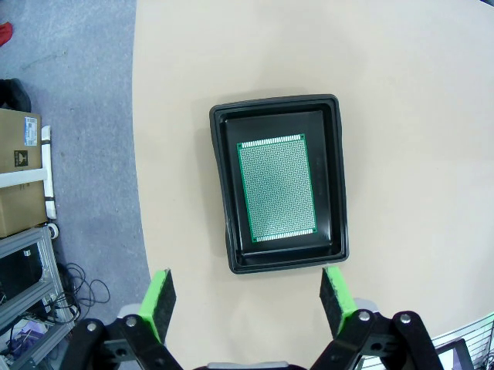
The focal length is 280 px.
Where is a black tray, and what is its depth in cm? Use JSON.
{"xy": [309, 115], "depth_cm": 30.8}
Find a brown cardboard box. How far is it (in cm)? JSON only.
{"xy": [23, 211], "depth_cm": 101.2}
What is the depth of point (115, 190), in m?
1.204
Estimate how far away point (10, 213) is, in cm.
91.7
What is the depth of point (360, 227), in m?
0.331
